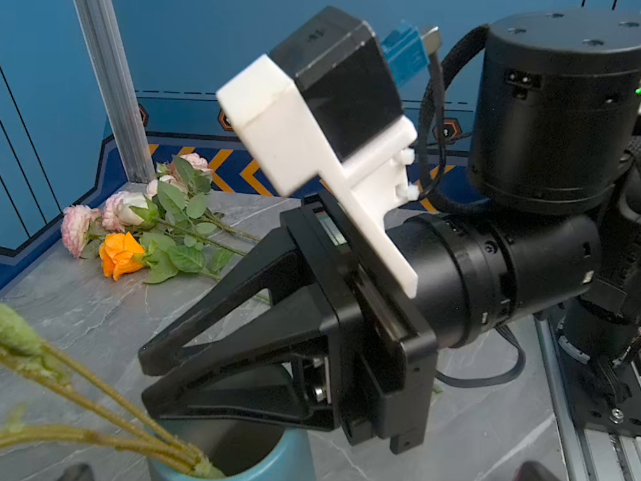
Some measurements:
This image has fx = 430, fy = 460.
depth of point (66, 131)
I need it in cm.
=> around 72.2 centimetres
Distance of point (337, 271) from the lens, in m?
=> around 0.167 metres
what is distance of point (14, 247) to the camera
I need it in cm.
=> around 64.8 centimetres
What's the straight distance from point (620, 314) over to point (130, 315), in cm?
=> around 54.8 centimetres
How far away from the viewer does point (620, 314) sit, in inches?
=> around 16.1 inches
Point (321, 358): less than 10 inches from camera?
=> yes
